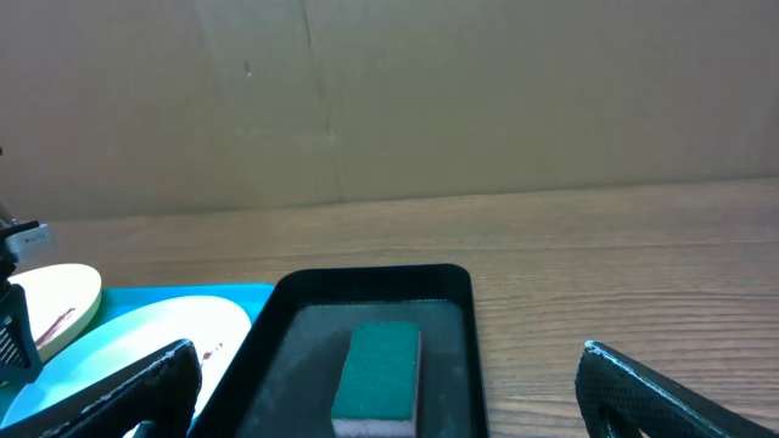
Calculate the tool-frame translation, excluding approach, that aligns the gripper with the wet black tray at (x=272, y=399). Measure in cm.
Move 9.2 centimeters to the left and 19.1 centimeters down.
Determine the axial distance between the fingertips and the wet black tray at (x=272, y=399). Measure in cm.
Looks like 15.2 centimeters.
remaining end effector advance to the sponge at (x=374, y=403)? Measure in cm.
About 11.5 centimeters along the axis.
